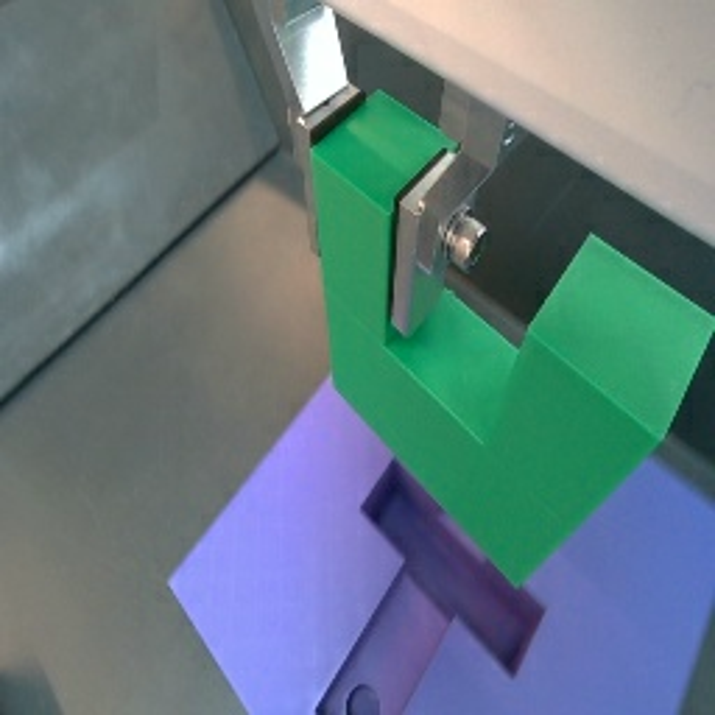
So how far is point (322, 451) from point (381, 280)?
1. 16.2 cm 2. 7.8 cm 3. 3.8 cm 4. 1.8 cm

1

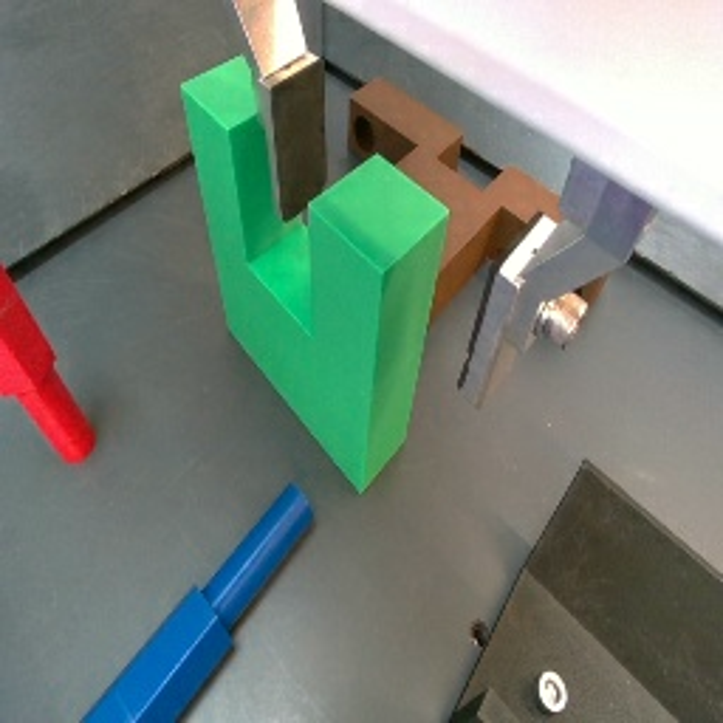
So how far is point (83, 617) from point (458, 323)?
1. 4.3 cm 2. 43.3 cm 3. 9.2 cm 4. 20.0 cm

4

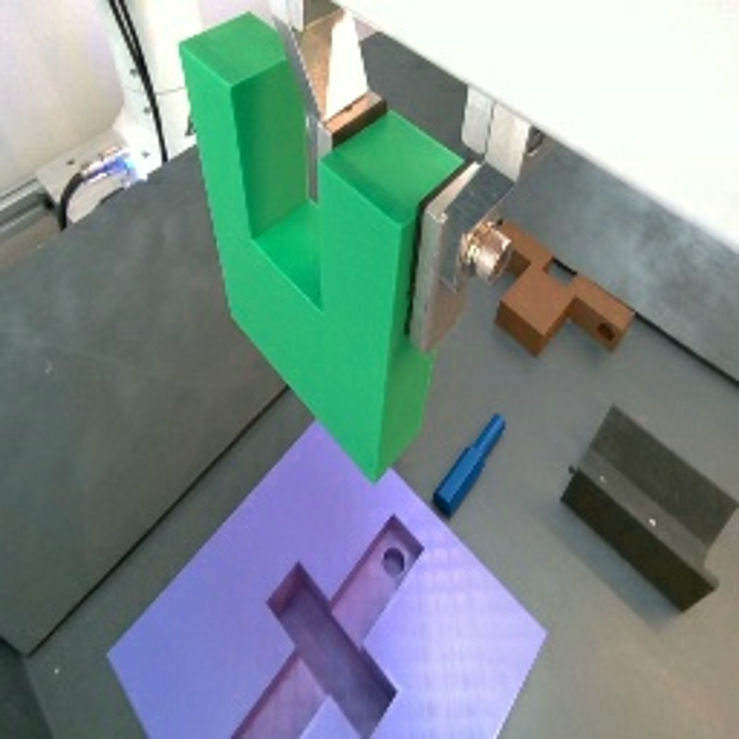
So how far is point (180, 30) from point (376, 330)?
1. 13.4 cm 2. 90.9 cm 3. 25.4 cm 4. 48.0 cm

4

